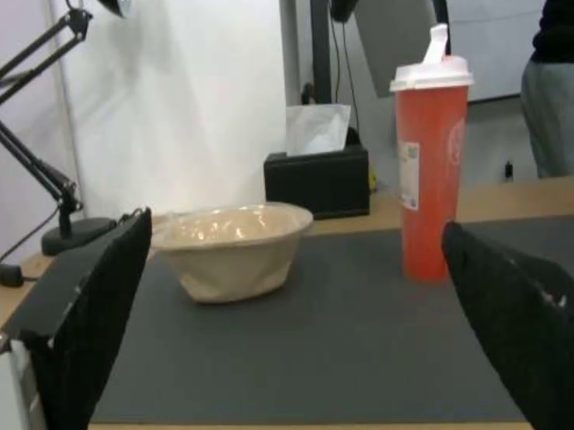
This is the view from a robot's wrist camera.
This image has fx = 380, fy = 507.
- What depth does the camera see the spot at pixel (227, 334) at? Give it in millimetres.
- 401 millimetres.
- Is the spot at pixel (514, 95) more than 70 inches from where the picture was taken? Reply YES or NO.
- YES.
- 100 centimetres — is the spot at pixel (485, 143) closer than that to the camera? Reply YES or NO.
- NO.
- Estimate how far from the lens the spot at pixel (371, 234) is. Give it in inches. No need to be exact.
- 25 inches.
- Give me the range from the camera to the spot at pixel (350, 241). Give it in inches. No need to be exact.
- 24 inches.
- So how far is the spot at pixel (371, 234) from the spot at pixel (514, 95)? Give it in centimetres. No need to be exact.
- 246 centimetres.
